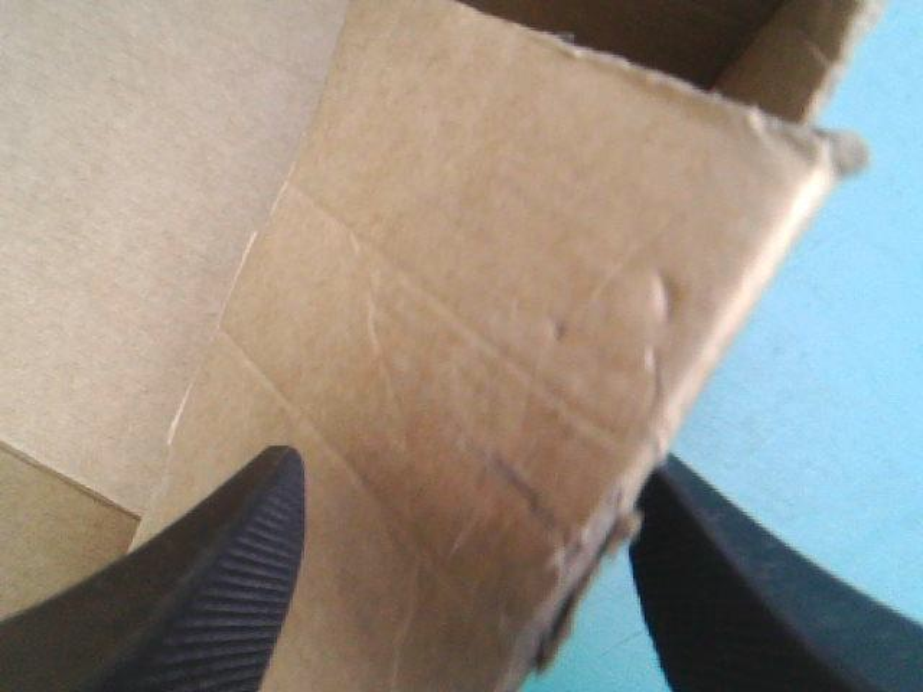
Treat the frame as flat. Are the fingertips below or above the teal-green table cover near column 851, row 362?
Below.
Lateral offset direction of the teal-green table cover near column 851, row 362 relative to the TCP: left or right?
Right.
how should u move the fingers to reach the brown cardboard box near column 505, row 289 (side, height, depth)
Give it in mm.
7 millimetres to the right, 33 millimetres up, 16 millimetres forward.
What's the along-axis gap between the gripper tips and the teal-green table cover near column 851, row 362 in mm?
86 millimetres.
